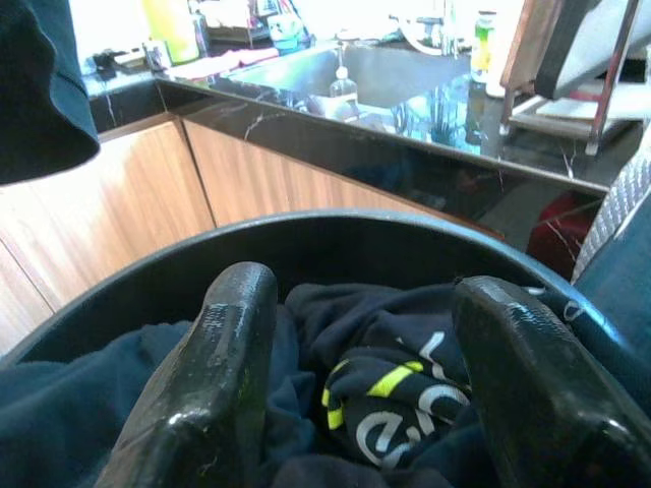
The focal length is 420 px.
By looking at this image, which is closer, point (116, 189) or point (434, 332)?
point (434, 332)

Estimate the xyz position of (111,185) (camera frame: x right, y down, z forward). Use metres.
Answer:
(-0.596, -0.170, 1.134)

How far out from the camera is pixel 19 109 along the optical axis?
183 millimetres

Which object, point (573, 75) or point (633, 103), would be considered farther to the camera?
point (633, 103)

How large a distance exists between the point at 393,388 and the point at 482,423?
0.311 ft

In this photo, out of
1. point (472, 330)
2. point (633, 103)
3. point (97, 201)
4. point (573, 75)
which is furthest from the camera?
point (97, 201)

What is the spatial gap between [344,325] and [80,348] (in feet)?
0.470

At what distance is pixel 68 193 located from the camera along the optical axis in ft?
3.509

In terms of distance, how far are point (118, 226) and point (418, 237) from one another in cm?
115.6

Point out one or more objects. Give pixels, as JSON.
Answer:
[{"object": "sink", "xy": [392, 79]}]

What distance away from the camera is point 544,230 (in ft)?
1.575

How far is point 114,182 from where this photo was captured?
113.7 cm

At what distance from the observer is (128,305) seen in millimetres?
239

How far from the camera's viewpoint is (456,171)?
1.750ft

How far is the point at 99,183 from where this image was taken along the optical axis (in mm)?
1110

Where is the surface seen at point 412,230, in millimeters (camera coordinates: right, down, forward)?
(52, -10, 250)

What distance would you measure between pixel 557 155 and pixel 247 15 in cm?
111.2

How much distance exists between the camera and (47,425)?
0.139 metres
